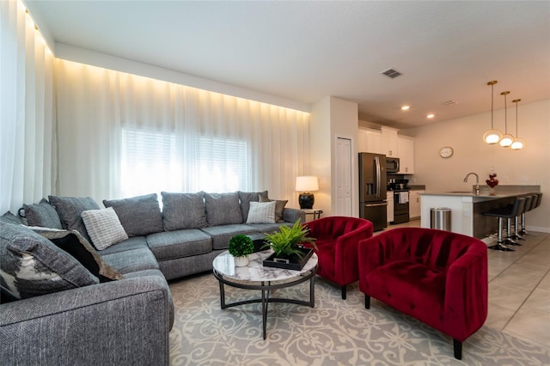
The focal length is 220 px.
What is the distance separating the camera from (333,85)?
12.6 ft

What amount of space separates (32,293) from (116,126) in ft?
8.91

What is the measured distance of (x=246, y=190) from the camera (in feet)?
13.1

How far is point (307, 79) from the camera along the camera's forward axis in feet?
11.9

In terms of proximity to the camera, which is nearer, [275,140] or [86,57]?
[86,57]

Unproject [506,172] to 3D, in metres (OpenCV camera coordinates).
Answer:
(5.20, -0.24, 5.02)

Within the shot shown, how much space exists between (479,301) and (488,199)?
3132 mm

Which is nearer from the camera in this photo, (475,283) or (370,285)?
(475,283)

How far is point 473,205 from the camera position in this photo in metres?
3.50

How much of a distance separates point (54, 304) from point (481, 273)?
7.20 feet

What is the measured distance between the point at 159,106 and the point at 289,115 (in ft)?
7.78

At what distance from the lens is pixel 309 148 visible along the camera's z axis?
15.7 ft

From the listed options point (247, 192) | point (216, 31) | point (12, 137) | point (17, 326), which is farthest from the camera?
point (247, 192)

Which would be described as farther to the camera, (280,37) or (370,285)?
(280,37)

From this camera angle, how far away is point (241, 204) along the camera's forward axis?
11.7 ft

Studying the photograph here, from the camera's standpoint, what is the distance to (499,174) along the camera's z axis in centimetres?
512

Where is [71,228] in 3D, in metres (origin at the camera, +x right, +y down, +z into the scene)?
(-1.91, 0.43, 2.10)

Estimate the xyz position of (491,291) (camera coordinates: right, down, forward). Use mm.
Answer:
(2136, 1070, 2199)

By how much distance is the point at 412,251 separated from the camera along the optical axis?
78.7 inches

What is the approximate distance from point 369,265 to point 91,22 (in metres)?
3.64

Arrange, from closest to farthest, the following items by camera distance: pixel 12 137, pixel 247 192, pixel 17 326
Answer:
pixel 17 326, pixel 12 137, pixel 247 192

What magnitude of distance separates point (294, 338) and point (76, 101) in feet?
11.8

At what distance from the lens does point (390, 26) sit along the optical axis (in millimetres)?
2371
